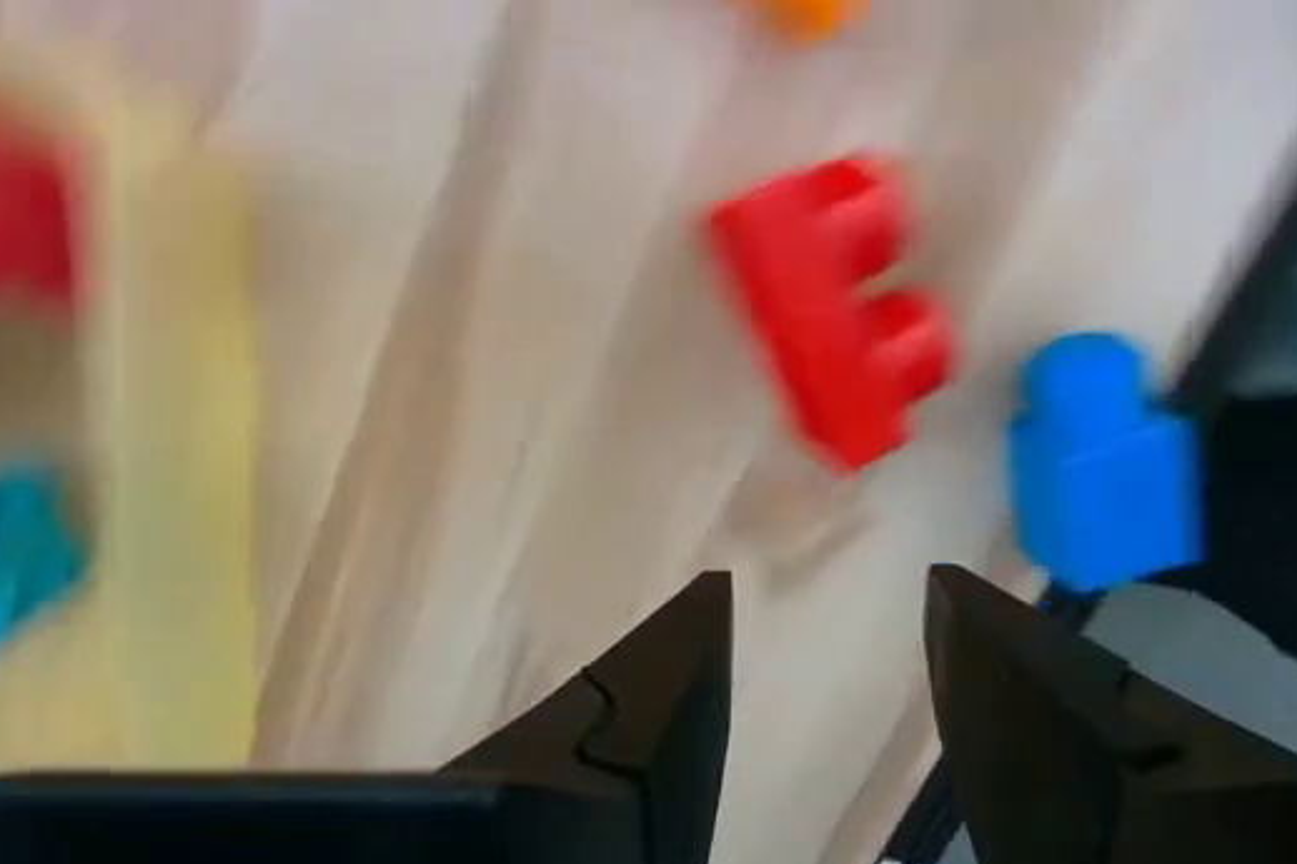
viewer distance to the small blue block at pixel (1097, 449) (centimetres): 19
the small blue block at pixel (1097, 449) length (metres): 0.06
